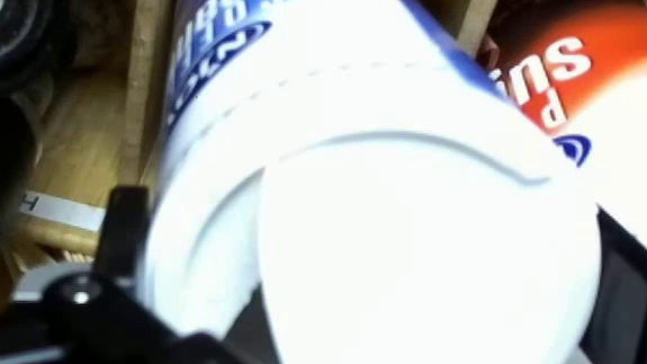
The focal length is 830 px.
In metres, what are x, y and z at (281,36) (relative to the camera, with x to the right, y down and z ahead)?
(-0.008, -0.029, 0.165)

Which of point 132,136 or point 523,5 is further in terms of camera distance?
point 132,136

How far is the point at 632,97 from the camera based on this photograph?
21.1cm

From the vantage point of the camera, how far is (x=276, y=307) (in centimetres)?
14.0

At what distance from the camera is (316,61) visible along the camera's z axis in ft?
0.49

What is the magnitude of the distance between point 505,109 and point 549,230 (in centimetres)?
2.2

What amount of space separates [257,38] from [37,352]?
83mm

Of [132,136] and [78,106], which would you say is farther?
[78,106]

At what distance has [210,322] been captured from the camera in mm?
147

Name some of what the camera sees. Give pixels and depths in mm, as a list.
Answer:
- blue-and-white cylindrical container [355,108]: 139 mm

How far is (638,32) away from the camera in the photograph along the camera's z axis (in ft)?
0.77

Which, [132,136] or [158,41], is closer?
[158,41]

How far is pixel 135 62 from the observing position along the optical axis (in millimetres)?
274

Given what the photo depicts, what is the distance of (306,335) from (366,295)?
1.2 cm

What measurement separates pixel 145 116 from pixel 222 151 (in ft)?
0.53

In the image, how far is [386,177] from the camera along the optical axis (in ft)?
0.46

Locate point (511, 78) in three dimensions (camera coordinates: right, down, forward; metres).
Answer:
(0.052, -0.029, 0.241)

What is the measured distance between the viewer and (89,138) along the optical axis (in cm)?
32.5
